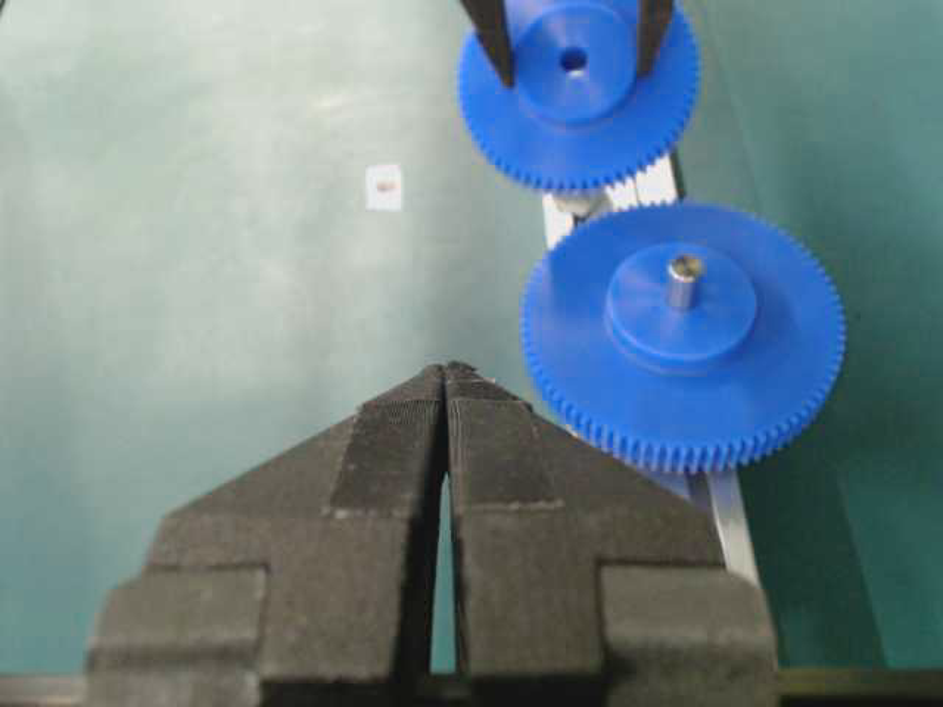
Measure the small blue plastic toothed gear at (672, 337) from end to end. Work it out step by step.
Actual size ≈ 11.9 cm
Opposite edges: (522, 337), (843, 337)
Apparent size = 843 - 522 = 321 px
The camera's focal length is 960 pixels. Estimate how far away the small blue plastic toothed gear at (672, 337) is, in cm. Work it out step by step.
Depth = focal length * actual size / apparent size = 960 * 11.9 / 321 = 35.6 cm
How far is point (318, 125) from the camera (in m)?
0.519
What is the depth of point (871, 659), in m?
0.337
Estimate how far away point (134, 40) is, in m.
0.578
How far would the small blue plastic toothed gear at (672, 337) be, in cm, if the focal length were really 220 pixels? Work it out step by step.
Depth = focal length * actual size / apparent size = 220 * 11.9 / 321 = 8.2 cm
